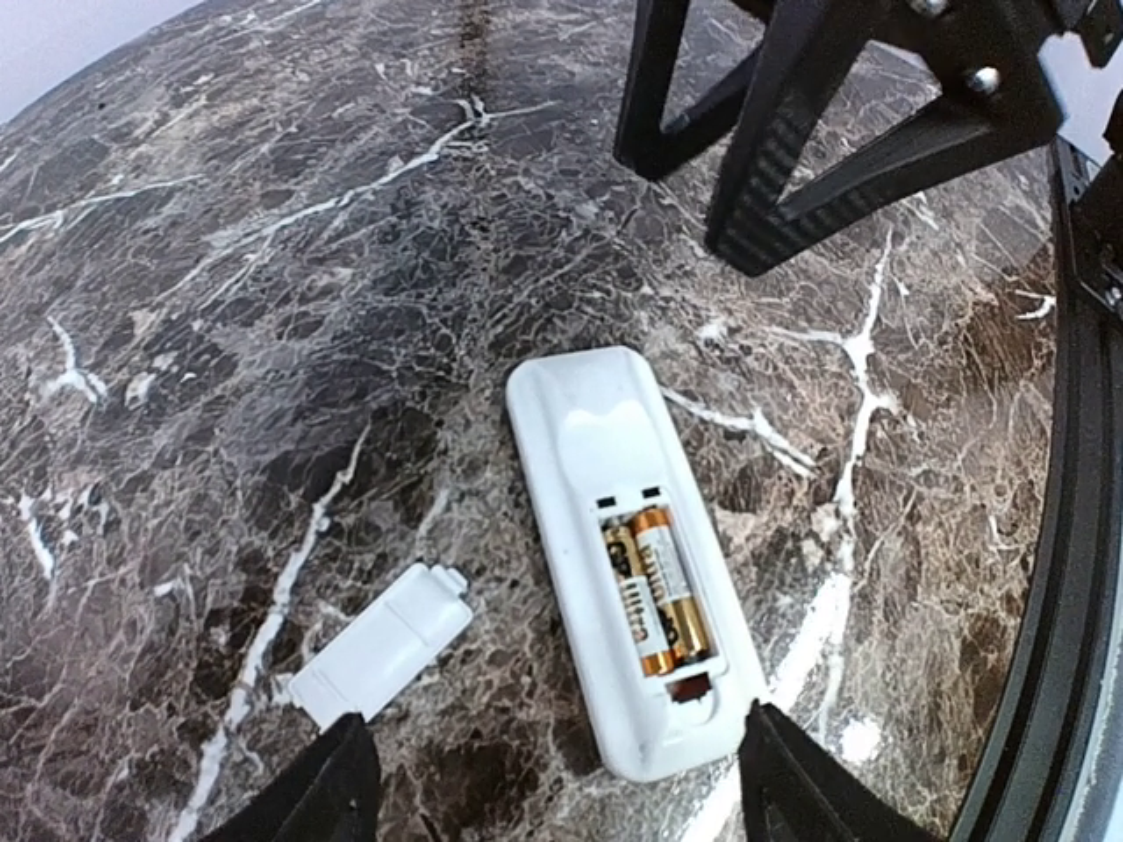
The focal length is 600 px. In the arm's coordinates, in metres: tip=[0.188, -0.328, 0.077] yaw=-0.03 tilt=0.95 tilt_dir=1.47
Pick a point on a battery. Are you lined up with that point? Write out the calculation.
Battery: at (688, 635)
Where the gripper would land if it went straight down: (537, 744)
Error right in the picture ≈ 0.039 m
Error up in the picture ≈ 0.028 m
Picture right, in the arm's axes = (cos(yaw), sin(yaw)) = (cos(-0.03), sin(-0.03)) = (1.000, -0.030)
Picture up, in the arm's axes = (-sin(yaw), cos(yaw)) = (0.030, 1.000)
Move = error right · picture right + error up · picture up = 0.039 · (1.000, -0.030) + 0.028 · (0.030, 1.000) = (0.040, 0.027) m
Target = tip + move = (0.188, -0.328) + (0.040, 0.027) = (0.228, -0.301) m
Length of the move = √(0.040² + 0.027²) = 0.048 m
Lined up (within 0.02 m)? 0.048 ≥ 0.02, so no
